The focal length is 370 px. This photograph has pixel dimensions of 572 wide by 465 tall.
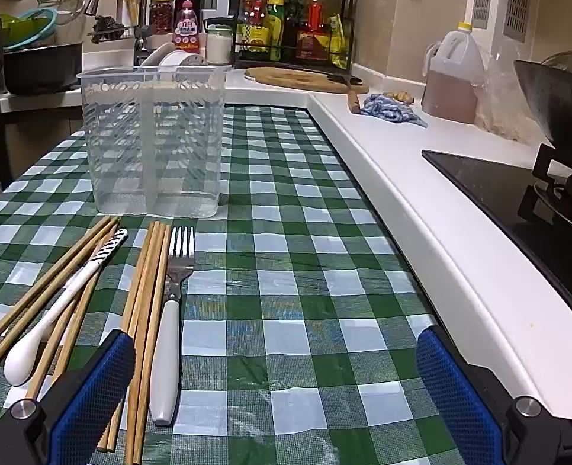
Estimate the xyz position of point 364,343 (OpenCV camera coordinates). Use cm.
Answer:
(5.7, 8.0, 25.3)

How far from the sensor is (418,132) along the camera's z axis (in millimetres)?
602

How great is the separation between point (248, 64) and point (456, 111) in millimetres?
691

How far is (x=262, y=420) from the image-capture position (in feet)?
0.629

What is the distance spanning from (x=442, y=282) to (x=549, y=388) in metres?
0.120

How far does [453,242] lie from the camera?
28.0 cm

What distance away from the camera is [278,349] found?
0.241m

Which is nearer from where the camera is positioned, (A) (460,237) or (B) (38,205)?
(A) (460,237)

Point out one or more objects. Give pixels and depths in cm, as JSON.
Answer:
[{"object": "fork", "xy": [171, 316], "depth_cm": 24.4}]

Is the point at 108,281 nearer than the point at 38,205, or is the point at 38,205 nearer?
the point at 108,281

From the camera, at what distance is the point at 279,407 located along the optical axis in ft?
0.657

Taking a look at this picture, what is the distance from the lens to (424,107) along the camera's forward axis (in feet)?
2.682

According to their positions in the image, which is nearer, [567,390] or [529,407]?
[529,407]

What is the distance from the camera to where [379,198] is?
0.389 meters

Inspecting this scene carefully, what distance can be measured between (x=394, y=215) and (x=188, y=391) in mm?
251

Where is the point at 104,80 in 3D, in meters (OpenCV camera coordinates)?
(-0.172, -0.145, 0.295)

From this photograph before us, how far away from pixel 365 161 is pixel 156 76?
10.31 inches

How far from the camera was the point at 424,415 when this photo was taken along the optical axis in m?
0.199
